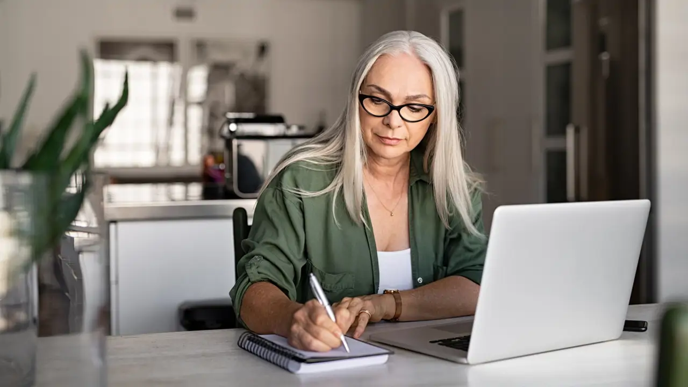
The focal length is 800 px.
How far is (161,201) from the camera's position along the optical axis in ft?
8.38

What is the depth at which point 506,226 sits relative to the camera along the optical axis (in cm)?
104

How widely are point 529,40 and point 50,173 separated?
4.17 metres

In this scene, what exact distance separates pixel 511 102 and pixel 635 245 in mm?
3710

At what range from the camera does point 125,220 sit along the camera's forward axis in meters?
2.51

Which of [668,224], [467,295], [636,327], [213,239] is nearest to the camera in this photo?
[636,327]

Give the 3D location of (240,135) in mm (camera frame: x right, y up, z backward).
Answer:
(-361, 203, -2787)

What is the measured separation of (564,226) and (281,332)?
0.46 meters

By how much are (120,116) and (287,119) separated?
5.12 feet

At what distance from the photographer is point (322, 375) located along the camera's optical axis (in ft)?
3.46

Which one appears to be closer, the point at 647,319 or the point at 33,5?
the point at 647,319

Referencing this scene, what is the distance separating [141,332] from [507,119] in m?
3.00

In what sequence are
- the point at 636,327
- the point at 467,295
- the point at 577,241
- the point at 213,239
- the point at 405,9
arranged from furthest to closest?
the point at 405,9
the point at 213,239
the point at 467,295
the point at 636,327
the point at 577,241

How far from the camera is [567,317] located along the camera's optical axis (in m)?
1.19

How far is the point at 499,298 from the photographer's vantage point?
1.07 meters

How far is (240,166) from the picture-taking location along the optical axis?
279 cm

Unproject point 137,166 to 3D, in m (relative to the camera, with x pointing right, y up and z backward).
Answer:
(-1.89, 0.24, -7.29)

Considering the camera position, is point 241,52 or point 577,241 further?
point 241,52

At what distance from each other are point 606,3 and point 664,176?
2.72 ft

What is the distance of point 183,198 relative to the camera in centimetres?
271

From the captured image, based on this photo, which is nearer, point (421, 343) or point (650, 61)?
point (421, 343)

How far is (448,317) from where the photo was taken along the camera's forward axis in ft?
5.09

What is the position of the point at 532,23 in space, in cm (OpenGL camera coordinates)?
(107, 96, -452)
